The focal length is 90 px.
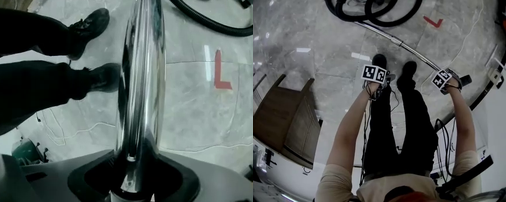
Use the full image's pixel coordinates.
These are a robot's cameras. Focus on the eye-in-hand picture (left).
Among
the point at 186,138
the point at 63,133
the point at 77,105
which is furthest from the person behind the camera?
the point at 63,133

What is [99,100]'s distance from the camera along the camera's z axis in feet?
1.399

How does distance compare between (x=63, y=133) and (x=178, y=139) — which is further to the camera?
(x=63, y=133)

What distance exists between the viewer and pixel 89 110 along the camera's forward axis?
0.465 metres

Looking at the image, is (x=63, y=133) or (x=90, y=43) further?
(x=63, y=133)

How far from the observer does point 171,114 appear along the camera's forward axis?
33.5cm

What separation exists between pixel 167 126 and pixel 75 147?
739 millimetres

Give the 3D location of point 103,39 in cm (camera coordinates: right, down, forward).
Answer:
(-10.1, -26.9, 33.7)

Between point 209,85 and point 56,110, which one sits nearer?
point 209,85

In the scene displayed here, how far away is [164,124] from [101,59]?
0.397 meters

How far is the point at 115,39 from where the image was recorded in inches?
12.75

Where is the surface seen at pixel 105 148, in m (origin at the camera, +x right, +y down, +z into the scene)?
(-0.137, 0.303, 0.517)

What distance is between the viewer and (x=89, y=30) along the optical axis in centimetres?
32.0

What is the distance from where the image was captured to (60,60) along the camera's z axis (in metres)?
0.436

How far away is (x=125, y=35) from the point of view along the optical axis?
1.012 feet

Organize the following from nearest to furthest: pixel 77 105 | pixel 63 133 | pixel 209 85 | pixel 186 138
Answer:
1. pixel 209 85
2. pixel 186 138
3. pixel 77 105
4. pixel 63 133

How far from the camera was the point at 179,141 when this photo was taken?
0.353 m

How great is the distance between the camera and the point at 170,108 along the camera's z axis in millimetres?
330

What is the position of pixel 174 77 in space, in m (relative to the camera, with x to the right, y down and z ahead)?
(0.176, -0.092, 0.297)

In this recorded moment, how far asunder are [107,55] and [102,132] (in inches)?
15.81

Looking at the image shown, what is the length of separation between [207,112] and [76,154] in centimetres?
101.6

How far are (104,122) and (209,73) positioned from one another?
52.8 cm

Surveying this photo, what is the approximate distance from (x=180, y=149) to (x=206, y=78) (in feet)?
1.166
